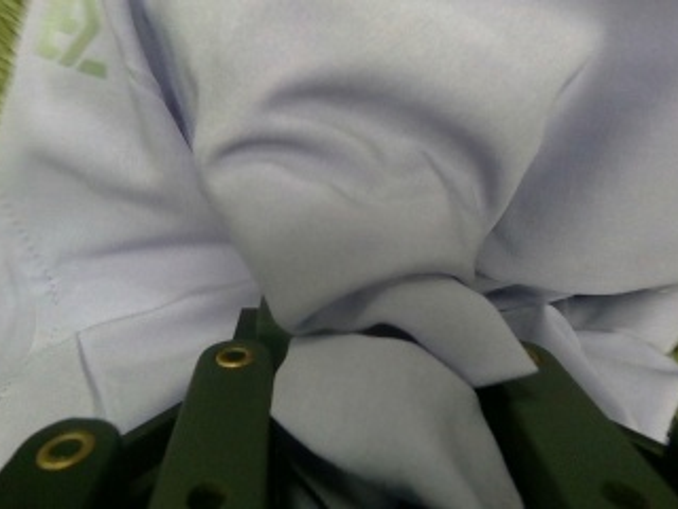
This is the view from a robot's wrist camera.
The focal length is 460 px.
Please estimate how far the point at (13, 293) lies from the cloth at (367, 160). roughly 4.5 inches
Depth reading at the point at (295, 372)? roughly 2.8 inches
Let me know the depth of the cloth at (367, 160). roughly 3.0 inches
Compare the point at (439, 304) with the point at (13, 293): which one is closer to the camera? the point at (439, 304)
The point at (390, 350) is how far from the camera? roughly 2.8 inches
